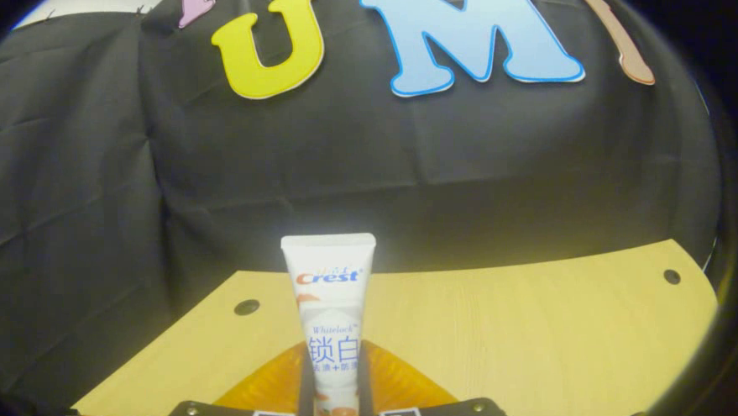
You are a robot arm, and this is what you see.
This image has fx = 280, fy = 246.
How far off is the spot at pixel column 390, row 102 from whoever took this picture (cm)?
About 46.7 cm.
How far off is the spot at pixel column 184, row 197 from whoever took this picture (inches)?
I'd say 27.1 in.
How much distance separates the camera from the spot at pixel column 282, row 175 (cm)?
Approximately 57.9 cm.
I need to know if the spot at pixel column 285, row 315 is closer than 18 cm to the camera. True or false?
False.
